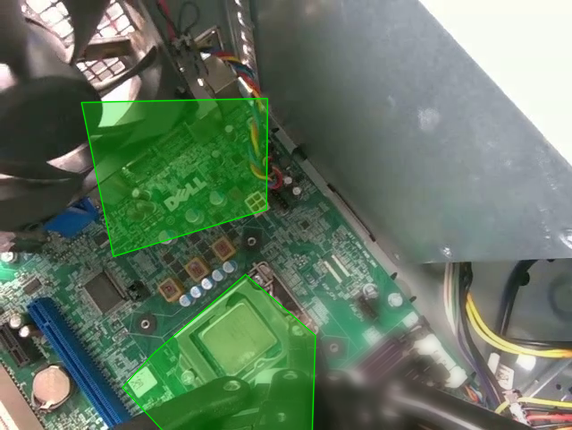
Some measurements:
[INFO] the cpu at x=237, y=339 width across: 0.032 metres.
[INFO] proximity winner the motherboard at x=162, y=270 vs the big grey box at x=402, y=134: The big grey box.
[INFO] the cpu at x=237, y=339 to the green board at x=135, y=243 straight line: 0.080 metres.
